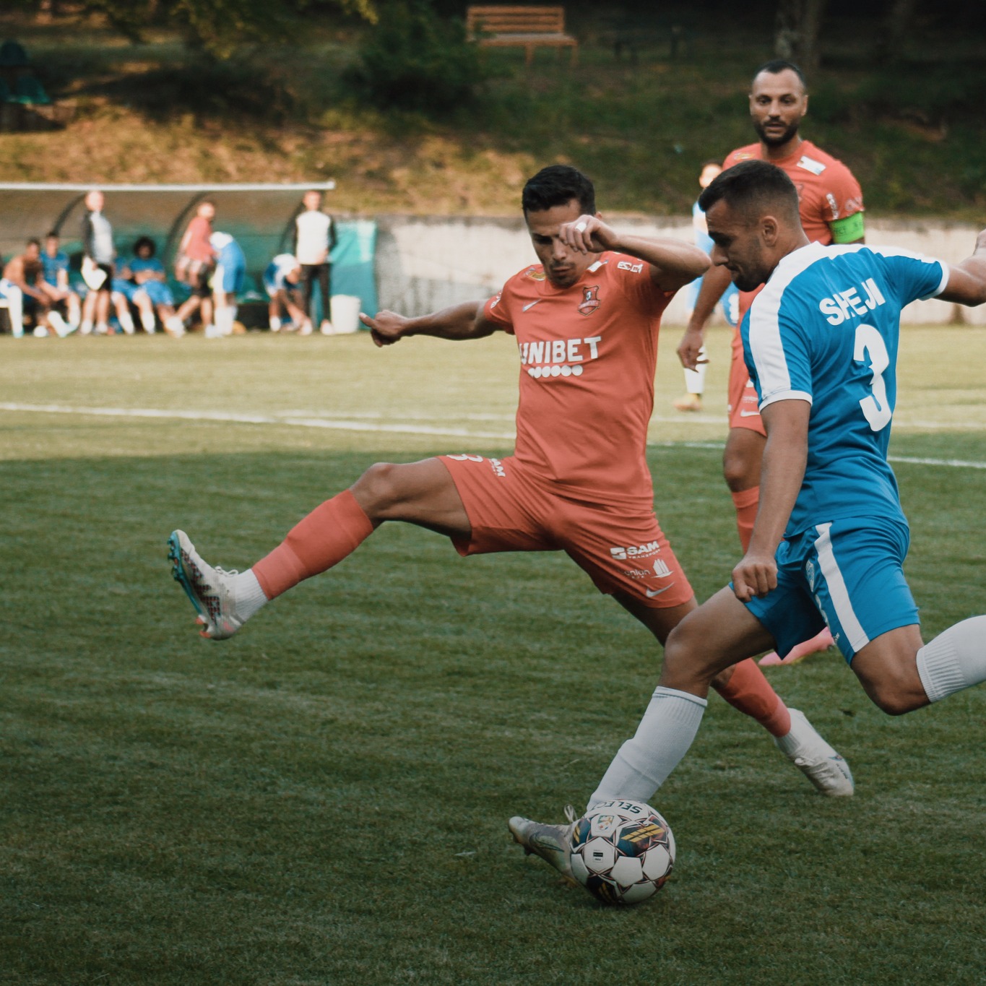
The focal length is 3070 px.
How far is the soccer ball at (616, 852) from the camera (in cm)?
748.0
